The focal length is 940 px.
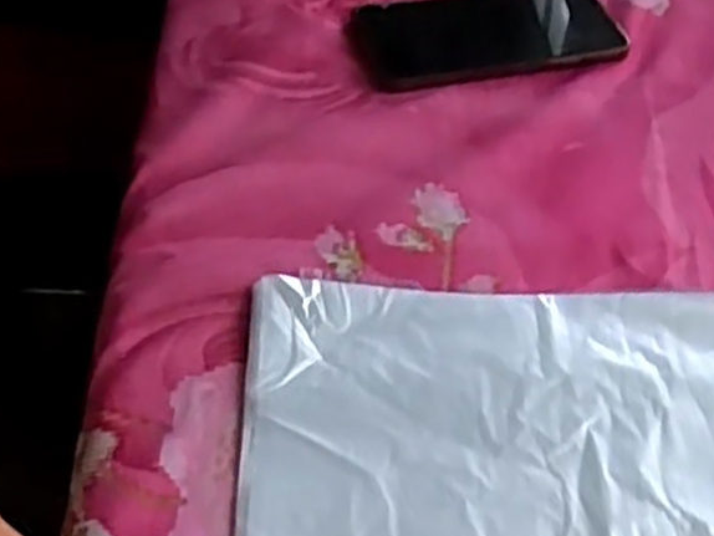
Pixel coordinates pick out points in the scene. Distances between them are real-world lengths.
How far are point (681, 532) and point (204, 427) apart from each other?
0.203 meters

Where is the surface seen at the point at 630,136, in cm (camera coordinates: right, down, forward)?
(15.9, -7.7, 54.3)

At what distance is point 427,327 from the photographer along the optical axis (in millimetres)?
437

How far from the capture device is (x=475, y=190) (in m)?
0.494

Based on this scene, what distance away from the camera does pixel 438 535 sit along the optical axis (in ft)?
1.241

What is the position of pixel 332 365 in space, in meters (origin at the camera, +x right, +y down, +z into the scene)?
(-0.011, 0.044, 0.424)

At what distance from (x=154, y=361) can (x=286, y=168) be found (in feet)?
0.439

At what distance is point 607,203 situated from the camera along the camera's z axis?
0.498m

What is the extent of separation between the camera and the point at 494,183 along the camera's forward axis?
0.498m

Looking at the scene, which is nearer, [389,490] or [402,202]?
[389,490]

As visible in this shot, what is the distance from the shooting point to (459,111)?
0.539 meters

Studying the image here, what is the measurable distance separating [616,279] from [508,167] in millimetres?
87

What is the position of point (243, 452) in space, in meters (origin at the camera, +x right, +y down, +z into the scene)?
(-0.048, 0.077, 0.398)

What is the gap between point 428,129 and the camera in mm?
527

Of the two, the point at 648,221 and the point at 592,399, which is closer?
the point at 592,399

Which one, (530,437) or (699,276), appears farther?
(699,276)

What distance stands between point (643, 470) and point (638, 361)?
56 millimetres

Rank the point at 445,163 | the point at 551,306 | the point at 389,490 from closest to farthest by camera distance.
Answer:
the point at 389,490, the point at 551,306, the point at 445,163

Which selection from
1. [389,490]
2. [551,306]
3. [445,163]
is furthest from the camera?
[445,163]

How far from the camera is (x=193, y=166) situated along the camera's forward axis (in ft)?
1.645

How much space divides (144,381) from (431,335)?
0.427ft

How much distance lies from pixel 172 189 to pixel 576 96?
0.242m

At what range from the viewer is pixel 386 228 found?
47.4 cm
